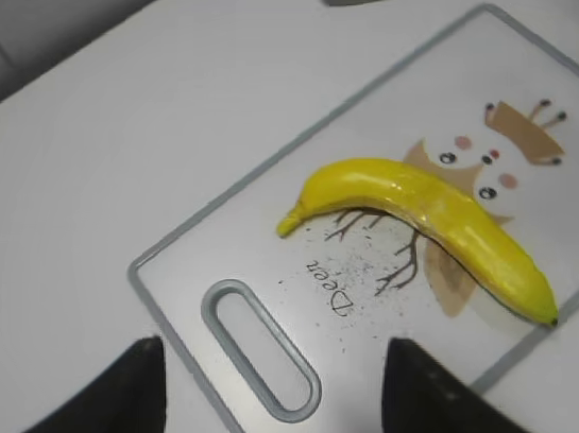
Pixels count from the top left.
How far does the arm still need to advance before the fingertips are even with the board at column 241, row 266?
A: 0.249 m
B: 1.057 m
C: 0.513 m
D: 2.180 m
A
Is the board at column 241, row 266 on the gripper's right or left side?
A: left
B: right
A
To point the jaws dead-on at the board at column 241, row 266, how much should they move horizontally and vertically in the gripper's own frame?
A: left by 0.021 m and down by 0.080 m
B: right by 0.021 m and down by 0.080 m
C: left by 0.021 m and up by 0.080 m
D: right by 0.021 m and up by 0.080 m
A
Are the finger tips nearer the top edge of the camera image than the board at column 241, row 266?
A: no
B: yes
A
